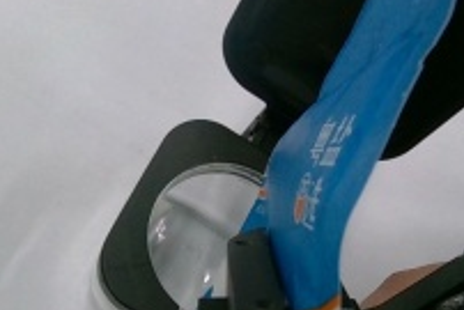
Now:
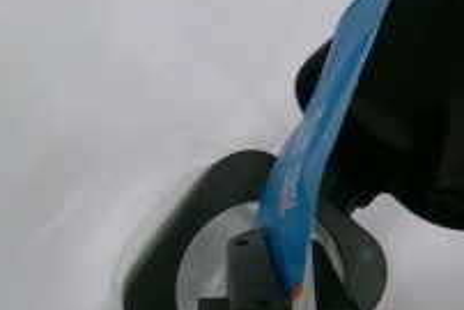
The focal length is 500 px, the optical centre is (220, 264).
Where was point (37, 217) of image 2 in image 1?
[8, 247]
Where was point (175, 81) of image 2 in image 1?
[123, 115]
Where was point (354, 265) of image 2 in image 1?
hidden
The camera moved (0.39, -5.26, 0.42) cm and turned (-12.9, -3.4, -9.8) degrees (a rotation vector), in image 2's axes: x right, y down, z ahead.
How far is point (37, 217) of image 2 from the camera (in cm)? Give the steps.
Match in image 1: (8, 247)
Lens distortion: small
Without the rotation = (8, 247) rotated by (12.9, 3.4, 9.8) degrees = (50, 99)
Shift in y = 99 − 217 = -118 px
Pixels from centre = 99 − 264 = -165 px
Depth = (focal length × move down − pixels from centre × move ahead) / shift = (500 × (-5.26) − (-165) × 0.42) / (-118) = (-2630 − (-69.3)) / (-118) = -2560.7 / (-118) = 21.7 cm
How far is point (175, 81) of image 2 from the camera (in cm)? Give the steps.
Match in image 1: (123, 115)
Lens distortion: small
Without the rotation = (123, 115) rotated by (12.9, 3.4, 9.8) degrees = (184, -30)
Shift in y = -30 − 81 = -111 px
Pixels from centre = -30 − 264 = -294 px
Depth = (focal length × move down − pixels from centre × move ahead) / shift = (500 × (-5.26) − (-294) × 0.42) / (-111) = (-2630 − (-123.48)) / (-111) = -2506.52 / (-111) = 22.6 cm
